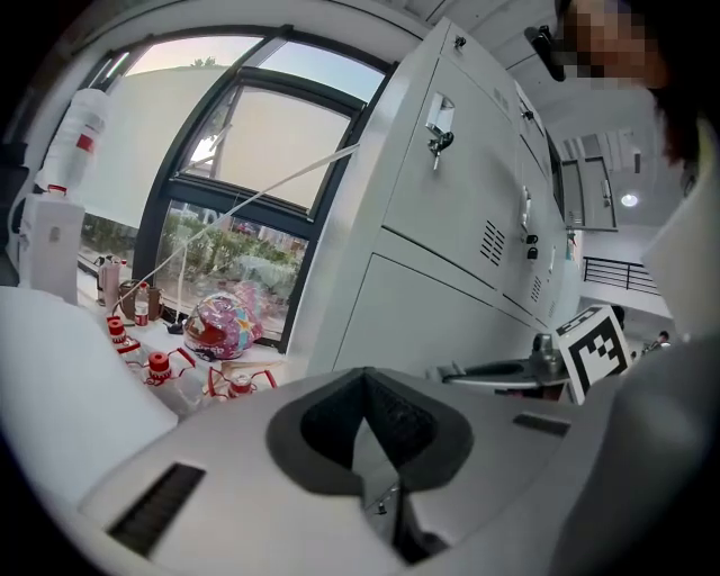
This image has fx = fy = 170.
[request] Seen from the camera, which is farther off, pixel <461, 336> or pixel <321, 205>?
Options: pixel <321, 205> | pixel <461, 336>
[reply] pixel <321, 205>
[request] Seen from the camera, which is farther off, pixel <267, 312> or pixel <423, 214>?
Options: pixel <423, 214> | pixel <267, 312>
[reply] pixel <267, 312>
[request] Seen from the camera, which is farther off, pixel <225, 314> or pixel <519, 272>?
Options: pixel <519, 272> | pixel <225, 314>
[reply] pixel <225, 314>
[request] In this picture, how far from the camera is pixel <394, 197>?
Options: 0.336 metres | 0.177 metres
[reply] 0.177 metres
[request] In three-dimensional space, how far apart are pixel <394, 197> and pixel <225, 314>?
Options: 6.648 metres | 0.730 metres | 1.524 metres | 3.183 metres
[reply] 0.730 metres
